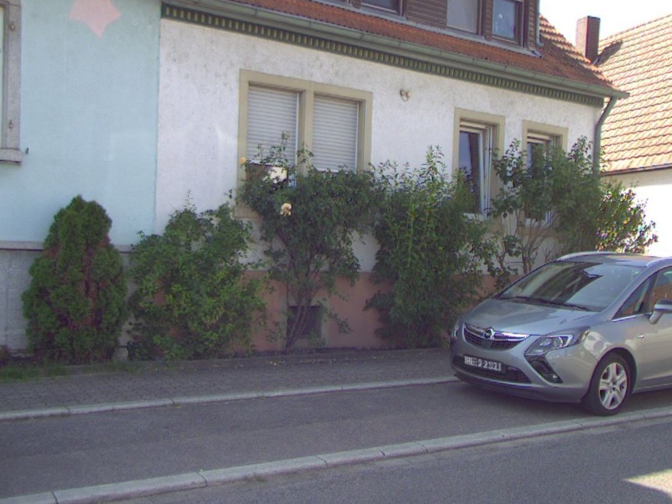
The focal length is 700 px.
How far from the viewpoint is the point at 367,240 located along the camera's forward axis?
11.0 metres

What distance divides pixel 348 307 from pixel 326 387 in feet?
10.3

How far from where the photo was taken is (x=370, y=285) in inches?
434

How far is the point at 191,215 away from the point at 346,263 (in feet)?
8.05

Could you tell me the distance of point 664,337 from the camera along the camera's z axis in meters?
8.04

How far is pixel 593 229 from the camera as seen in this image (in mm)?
12541

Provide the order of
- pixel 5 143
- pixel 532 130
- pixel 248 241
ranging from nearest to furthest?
pixel 5 143, pixel 248 241, pixel 532 130

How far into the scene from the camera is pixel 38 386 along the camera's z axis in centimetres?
670

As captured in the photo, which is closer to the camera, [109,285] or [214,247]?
[109,285]

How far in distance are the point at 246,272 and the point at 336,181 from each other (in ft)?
5.79

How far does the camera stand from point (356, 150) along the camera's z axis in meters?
11.0

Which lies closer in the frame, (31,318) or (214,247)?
(31,318)

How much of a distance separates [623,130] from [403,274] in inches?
420

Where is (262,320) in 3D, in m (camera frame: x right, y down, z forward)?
(-1.05, 0.93, 9.84)

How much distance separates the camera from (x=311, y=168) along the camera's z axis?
9585 millimetres

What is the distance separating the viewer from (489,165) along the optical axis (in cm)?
1241

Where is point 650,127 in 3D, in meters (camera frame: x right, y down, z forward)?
(7.51, -2.88, 17.65)

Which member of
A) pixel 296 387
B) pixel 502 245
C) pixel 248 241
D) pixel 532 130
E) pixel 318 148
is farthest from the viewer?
pixel 532 130

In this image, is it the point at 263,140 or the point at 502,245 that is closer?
the point at 263,140

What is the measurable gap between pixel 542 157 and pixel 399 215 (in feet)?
10.3

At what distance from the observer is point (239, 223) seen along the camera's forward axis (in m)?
9.72

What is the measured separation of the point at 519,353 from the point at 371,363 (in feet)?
7.66

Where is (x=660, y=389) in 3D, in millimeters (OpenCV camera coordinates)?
(3842, 1578, 8651)
